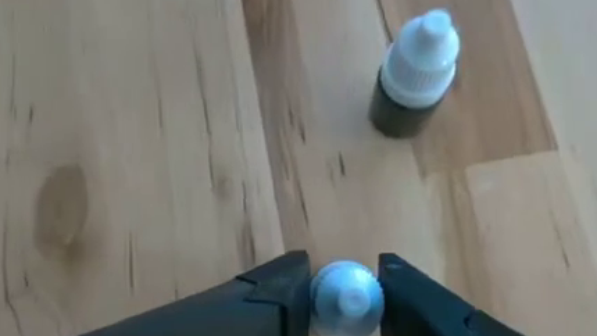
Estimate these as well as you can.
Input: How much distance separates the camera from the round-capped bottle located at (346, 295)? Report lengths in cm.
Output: about 9.0cm
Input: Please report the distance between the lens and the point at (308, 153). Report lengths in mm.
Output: about 137mm
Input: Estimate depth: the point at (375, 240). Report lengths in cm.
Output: about 13.0cm
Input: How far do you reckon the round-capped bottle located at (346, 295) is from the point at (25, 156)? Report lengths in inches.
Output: about 4.4in
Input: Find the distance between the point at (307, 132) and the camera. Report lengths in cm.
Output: about 13.9cm
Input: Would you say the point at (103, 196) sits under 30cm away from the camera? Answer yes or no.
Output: yes
